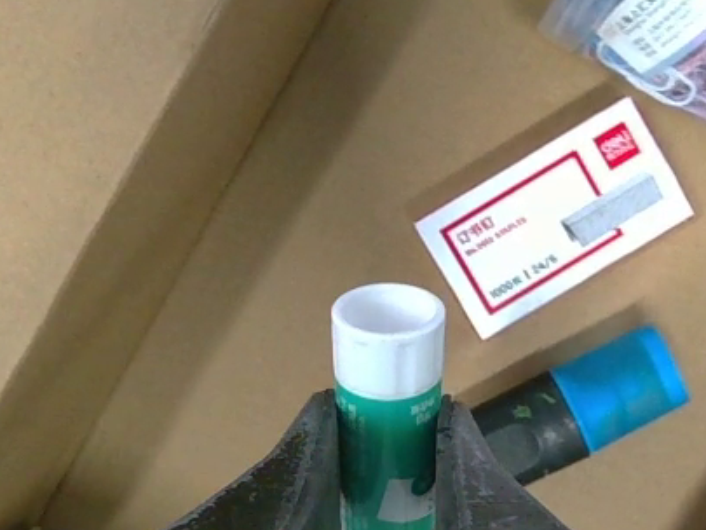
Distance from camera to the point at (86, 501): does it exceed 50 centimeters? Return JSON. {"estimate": false}
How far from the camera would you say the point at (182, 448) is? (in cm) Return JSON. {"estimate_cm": 22.1}
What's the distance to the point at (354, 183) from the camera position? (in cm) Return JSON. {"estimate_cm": 21.7}
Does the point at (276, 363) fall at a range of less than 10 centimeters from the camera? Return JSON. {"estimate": false}
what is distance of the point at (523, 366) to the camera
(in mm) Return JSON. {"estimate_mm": 217}
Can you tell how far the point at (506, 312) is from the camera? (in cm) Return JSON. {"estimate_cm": 20.1}
